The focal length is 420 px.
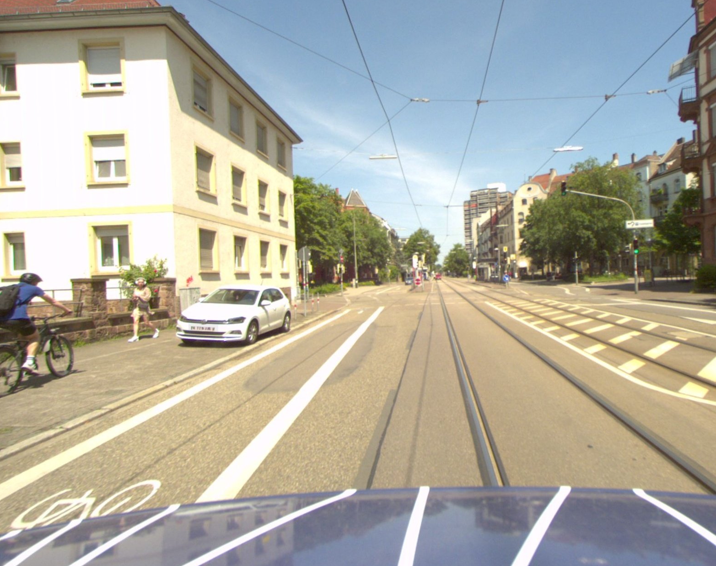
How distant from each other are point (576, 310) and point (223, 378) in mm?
12247

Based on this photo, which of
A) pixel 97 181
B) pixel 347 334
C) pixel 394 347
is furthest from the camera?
pixel 97 181

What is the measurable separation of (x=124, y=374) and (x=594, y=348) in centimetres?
898

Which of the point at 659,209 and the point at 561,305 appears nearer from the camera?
the point at 561,305

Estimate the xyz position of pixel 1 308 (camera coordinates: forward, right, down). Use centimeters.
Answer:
(671, -485, 35)

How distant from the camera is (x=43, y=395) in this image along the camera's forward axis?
728cm

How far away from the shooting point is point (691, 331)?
28.2ft

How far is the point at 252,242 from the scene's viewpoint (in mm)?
20698

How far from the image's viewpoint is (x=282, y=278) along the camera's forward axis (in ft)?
79.9

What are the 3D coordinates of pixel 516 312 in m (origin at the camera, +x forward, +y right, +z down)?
(15.13, 6.12, 1.13)

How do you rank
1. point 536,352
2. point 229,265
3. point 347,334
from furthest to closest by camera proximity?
point 229,265 > point 347,334 > point 536,352

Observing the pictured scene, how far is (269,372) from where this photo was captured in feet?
26.4

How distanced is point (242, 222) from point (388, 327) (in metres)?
9.60

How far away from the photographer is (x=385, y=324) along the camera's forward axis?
1440 cm

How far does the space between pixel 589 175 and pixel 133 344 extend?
44.0 metres

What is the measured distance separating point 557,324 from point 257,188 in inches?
613

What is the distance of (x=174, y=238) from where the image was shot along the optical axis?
14915 millimetres

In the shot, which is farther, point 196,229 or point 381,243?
point 381,243

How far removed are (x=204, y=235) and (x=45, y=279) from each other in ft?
16.2

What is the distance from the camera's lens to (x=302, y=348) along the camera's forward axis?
418 inches

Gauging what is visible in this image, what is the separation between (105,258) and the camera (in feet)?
51.9

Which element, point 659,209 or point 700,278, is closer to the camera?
point 700,278

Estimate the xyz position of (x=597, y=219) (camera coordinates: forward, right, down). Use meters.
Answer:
(39.87, 25.07, -6.55)
